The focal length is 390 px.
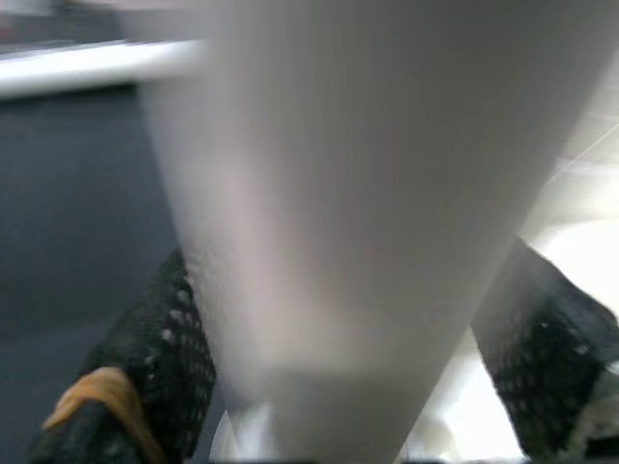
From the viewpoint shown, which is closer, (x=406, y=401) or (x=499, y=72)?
(x=499, y=72)

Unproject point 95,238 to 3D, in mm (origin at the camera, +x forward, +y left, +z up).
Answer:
(231, 129, -9)

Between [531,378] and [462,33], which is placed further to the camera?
[531,378]

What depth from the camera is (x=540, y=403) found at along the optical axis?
2.49 inches

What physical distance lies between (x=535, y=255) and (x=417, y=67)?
0.165 ft

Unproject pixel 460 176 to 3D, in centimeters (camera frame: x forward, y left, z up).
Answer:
(4.3, -1.7, 0.5)

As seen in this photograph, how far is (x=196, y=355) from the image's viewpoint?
0.068m

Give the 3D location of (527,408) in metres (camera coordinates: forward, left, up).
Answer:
(0.066, -0.037, -0.032)

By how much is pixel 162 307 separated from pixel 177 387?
13 millimetres

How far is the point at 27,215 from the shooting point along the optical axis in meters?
0.247

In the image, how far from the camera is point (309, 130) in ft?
0.128

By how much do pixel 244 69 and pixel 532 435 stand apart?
0.073m

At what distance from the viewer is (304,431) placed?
0.071 m

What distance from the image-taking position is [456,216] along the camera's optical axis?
4.7 cm

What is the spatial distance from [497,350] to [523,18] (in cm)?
6.1

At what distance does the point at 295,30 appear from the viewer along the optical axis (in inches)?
1.35

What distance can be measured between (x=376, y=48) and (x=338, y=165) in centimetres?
1.2

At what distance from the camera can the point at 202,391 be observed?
0.069 meters

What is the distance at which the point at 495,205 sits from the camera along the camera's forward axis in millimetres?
49

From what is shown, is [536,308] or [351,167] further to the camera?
[536,308]
